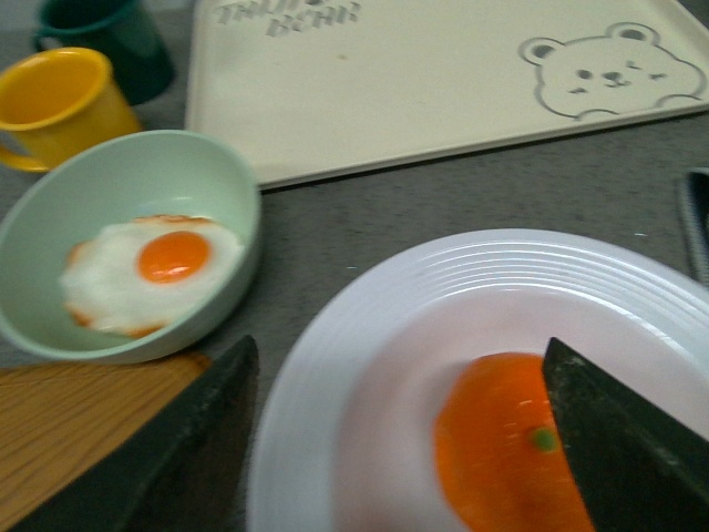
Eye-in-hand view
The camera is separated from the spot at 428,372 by 8.4 inches.
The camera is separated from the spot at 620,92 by 12.5 inches.
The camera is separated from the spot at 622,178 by 11.0 inches.
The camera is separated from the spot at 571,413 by 3.5 inches.
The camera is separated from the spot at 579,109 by 12.3 inches.
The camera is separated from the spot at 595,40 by 13.9 inches.
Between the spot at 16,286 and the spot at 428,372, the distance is 8.2 inches.
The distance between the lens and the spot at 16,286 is 8.6 inches.
